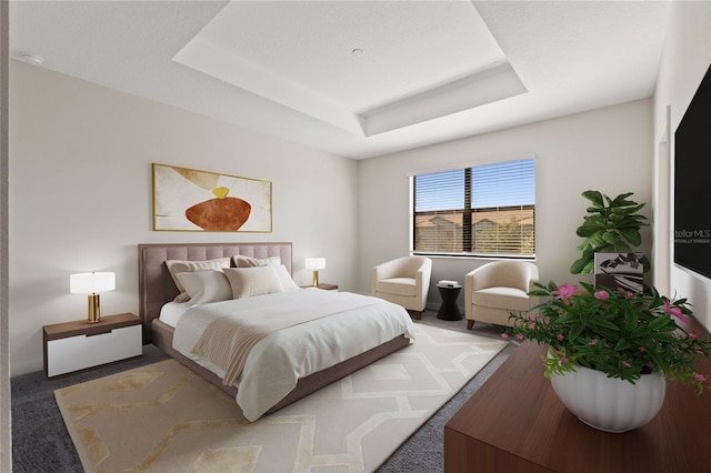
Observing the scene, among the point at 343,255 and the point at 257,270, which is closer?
the point at 257,270

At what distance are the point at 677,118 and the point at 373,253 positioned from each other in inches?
174

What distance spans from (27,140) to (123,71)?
1.00m

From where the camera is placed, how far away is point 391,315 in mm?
3123

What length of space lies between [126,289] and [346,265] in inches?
132

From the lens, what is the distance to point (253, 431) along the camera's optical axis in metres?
1.96

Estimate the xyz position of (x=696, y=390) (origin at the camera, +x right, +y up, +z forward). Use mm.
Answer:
(1093, -494, 1041)

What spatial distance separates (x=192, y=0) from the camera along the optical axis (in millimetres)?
2059

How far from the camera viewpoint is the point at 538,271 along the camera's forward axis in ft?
13.6

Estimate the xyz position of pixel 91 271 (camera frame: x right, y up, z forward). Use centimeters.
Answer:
(-256, -34, 315)

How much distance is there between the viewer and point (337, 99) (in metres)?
3.96

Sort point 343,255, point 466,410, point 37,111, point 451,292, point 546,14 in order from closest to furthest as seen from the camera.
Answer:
point 466,410 → point 546,14 → point 37,111 → point 451,292 → point 343,255

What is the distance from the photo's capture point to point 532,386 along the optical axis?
109 centimetres

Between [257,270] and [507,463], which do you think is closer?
[507,463]

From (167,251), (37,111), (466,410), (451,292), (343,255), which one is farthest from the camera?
(343,255)

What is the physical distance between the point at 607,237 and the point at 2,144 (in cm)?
418

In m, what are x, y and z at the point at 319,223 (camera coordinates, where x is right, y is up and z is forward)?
(-0.60, 0.21, 5.39)

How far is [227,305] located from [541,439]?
8.75 ft

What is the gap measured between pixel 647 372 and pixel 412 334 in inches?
103

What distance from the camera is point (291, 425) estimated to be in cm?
202

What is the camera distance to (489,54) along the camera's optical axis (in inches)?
121

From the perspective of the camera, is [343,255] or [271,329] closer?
[271,329]

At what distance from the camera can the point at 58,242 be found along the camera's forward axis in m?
2.96
